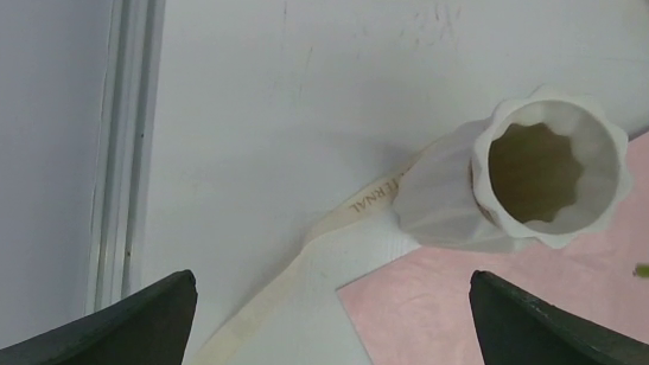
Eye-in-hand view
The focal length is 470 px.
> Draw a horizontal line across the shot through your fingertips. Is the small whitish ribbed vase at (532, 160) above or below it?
above
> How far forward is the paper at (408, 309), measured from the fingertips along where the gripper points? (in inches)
5.2 inches
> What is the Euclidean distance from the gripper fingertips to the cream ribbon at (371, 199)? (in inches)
11.5 inches
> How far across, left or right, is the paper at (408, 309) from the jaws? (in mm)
right: 69 millimetres
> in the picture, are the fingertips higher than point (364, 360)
yes
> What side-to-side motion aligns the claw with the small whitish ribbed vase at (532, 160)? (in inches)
right: 4.0 inches
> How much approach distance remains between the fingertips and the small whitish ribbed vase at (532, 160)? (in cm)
9.7 centimetres
